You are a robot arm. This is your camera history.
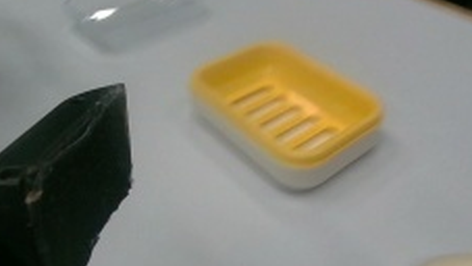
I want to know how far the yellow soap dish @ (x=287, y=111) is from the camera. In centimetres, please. 35.0 cm
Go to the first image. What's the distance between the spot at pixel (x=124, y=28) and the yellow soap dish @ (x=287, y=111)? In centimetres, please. 22.8 cm
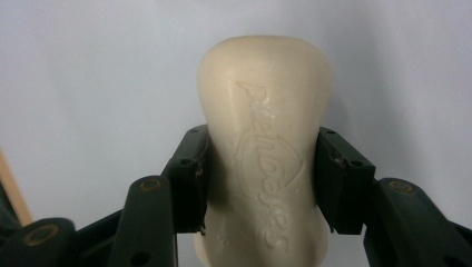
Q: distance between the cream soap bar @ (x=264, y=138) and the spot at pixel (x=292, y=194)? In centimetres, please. 2.1 cm
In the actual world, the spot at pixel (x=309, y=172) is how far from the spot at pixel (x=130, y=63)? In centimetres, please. 14.2 cm
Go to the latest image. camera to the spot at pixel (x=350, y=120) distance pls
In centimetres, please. 16.3 cm
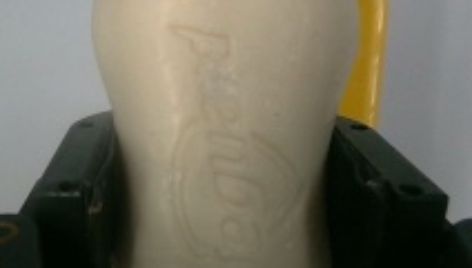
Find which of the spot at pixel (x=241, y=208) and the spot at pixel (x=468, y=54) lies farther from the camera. the spot at pixel (x=468, y=54)
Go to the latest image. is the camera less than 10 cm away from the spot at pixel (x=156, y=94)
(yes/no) yes
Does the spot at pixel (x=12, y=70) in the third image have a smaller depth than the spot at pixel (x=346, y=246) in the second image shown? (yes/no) no
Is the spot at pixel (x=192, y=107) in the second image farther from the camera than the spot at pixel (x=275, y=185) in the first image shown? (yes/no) no
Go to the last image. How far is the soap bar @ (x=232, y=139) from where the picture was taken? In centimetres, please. 7.2 cm
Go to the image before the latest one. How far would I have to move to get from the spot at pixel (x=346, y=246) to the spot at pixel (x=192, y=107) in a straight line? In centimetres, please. 14.7 cm
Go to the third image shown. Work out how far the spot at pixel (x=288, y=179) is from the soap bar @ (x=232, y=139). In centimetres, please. 1.2 cm
